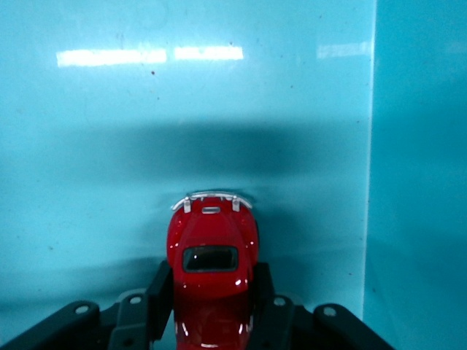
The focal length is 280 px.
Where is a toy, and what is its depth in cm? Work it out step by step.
Position in the image: (213, 229)
Edge pixels: (173, 270), (252, 270)
Size in pixels = 252 - 173 = 79 px
Actual size ~ 3.4 cm
Distance = focal length * actual size / size in pixels = 280 * 3.4 / 79 = 12.1 cm
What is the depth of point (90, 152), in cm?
14.3
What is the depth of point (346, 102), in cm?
15.1
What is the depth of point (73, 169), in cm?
14.4
